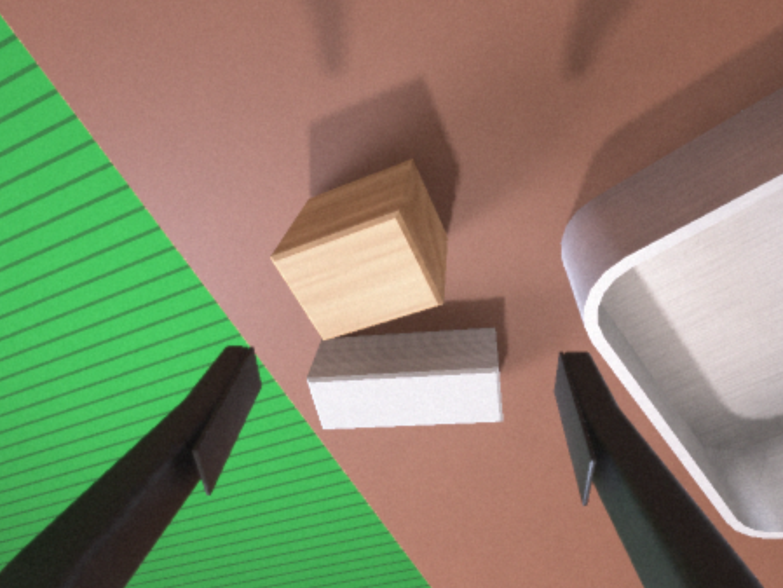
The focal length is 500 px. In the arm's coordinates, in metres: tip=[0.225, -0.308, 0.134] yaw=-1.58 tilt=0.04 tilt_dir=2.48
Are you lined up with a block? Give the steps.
Block: pixel (365, 252)
Spot straight below the gripper: (419, 275)
Offset right in the picture: about -0.017 m
Offset up in the picture: about 0.008 m
Picture right, in the arm's axes = (cos(yaw), sin(yaw)) = (cos(-1.58), sin(-1.58)) = (-0.009, -1.000)
Picture up, in the arm's axes = (-sin(yaw), cos(yaw)) = (1.000, -0.009)
Move = offset right * picture right + offset up * picture up = -0.017 * (-0.009, -1.000) + 0.008 * (1.000, -0.009) = (0.008, 0.017) m
New position = tip + move = (0.225, -0.308) + (0.008, 0.017) = (0.233, -0.291) m
Distance to move = sqrt(0.008^2 + 0.017^2) = 0.019 m
Lined up (within 0.02 m)? 0.019 < 0.02, so yes
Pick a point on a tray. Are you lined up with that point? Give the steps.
Tray: pixel (778, 295)
Spot straight below the gripper: (419, 275)
Offset right in the picture: about 0.141 m
Offset up in the picture: about -0.035 m
Picture right, in the arm's axes = (cos(yaw), sin(yaw)) = (cos(-1.58), sin(-1.58)) = (-0.009, -1.000)
Picture up, in the arm's axes = (-sin(yaw), cos(yaw)) = (1.000, -0.009)
Move = offset right * picture right + offset up * picture up = 0.141 * (-0.009, -1.000) + (-0.035) * (1.000, -0.009) = (-0.036, -0.141) m
New position = tip + move = (0.225, -0.308) + (-0.036, -0.141) = (0.189, -0.449) m
Distance to move = sqrt((-0.036)^2 + (-0.141)^2) = 0.146 m
Lined up (within 0.02 m)? 0.146 >= 0.02, so no
